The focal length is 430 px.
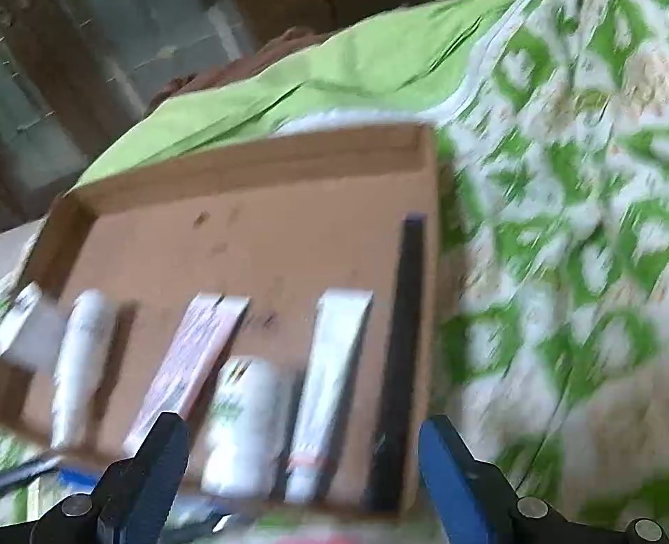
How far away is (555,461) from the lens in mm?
122

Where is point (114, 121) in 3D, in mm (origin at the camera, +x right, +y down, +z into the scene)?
(-711, -516, 1232)

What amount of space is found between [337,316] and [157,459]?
0.449ft

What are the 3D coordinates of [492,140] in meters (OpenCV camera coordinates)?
(0.095, -0.080, 0.239)

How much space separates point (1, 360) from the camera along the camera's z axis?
0.246 meters

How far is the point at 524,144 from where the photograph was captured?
0.218m

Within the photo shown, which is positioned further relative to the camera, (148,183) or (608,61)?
(148,183)

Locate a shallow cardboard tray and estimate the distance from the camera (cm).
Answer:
[238, 156], 27.6 cm

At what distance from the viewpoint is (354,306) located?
0.214 metres

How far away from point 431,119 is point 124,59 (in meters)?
1.145

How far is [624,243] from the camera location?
154mm

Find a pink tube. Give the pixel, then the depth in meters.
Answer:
(196, 365), 0.213 meters

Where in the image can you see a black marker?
(402, 365)

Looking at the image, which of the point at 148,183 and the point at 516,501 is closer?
the point at 516,501

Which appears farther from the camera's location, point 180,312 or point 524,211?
point 180,312

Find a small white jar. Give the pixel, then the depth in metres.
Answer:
(245, 421), 0.168 metres

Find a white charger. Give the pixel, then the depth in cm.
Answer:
[28, 323], 21.5 cm

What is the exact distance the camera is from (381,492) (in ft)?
0.532

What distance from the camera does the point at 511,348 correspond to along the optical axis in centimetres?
17.8

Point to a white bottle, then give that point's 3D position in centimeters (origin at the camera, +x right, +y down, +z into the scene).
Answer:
(84, 365), at (-14.8, 5.3, 22.1)

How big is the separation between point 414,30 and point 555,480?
306 millimetres

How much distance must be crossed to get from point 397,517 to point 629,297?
0.120m

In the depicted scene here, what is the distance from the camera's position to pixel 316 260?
0.242m
